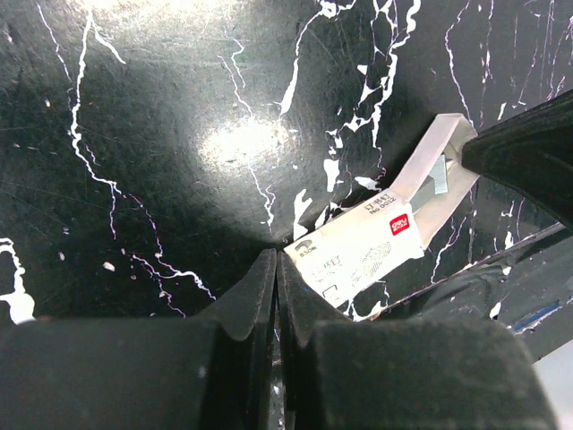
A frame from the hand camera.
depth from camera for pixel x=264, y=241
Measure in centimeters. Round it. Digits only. 15
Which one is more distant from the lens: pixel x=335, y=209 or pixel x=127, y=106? pixel x=335, y=209
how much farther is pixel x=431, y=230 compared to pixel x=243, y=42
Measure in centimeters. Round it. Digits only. 5
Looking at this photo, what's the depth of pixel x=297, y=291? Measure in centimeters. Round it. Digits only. 10
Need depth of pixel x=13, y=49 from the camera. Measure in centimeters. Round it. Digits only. 9
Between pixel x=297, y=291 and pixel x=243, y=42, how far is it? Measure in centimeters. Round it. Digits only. 8
